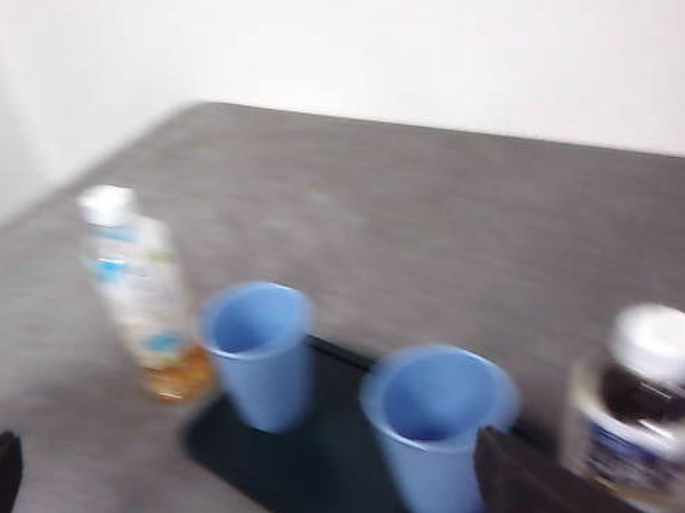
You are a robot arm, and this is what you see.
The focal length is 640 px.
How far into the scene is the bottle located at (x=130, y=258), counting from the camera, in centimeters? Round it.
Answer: ~50 centimeters
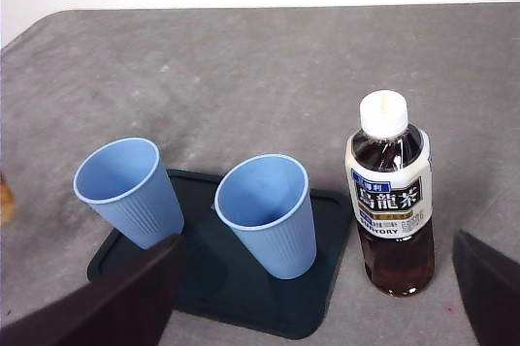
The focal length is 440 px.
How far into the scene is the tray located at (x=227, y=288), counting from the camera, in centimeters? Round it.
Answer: ~43 centimeters
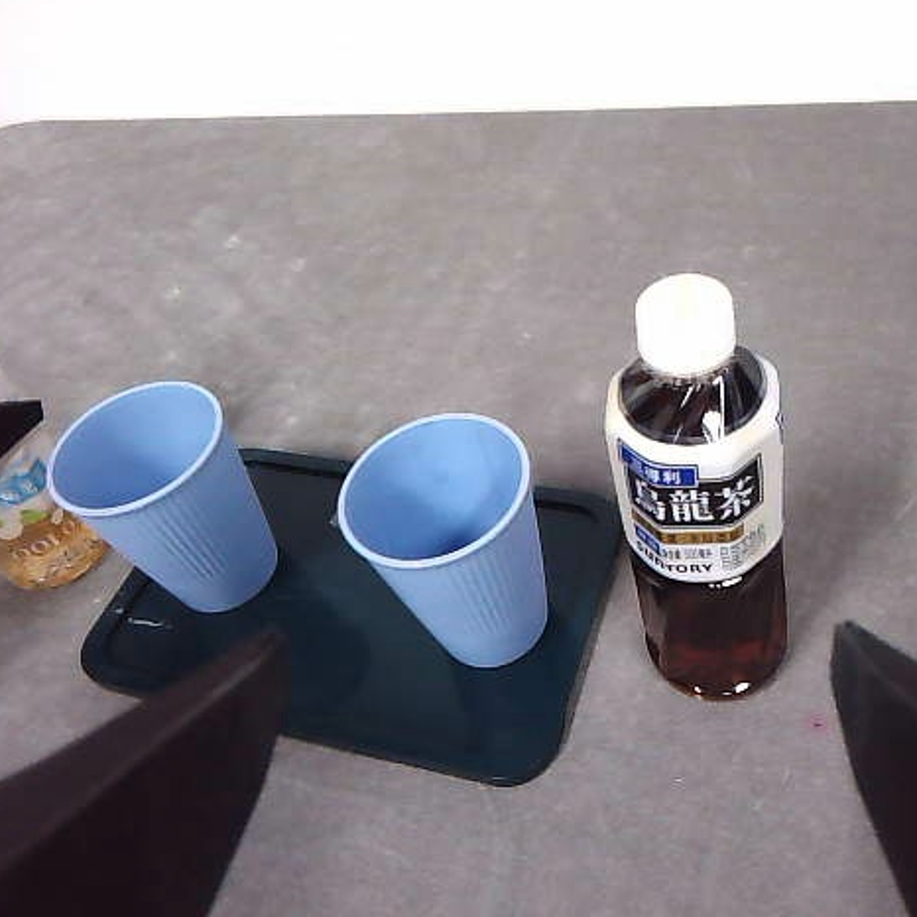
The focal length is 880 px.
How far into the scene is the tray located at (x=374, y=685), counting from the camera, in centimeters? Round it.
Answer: ~43 centimeters
